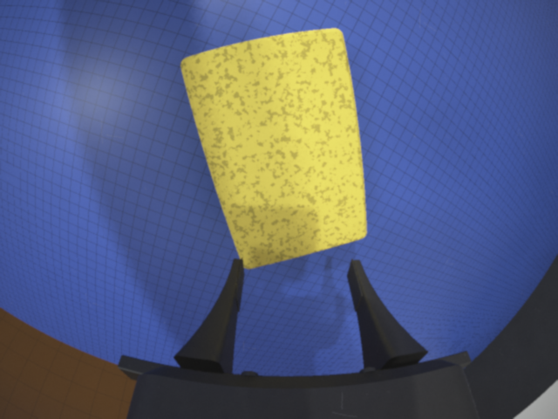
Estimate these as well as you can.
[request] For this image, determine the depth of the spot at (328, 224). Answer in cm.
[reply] roughly 13.5 centimeters
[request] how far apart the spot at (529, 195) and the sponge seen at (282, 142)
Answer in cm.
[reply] roughly 30.6 centimeters
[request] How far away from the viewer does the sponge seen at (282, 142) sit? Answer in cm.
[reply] roughly 11.3 centimeters
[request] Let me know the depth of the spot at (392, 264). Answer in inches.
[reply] roughly 7.9 inches
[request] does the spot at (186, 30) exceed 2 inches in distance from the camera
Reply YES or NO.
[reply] YES
